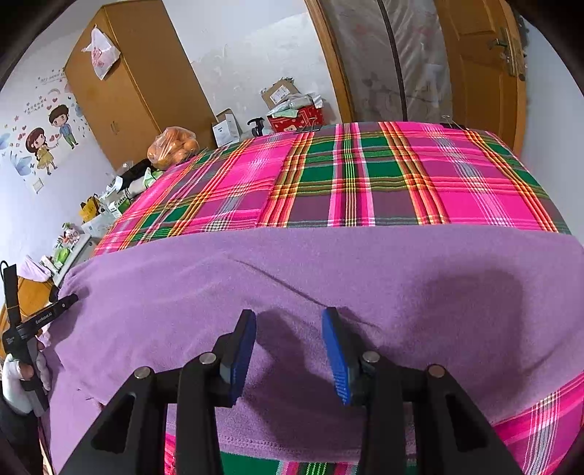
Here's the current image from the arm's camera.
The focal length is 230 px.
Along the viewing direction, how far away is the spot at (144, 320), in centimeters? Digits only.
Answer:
16.6
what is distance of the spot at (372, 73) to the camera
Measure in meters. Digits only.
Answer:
1.096
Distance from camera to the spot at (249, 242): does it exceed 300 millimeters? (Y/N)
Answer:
N
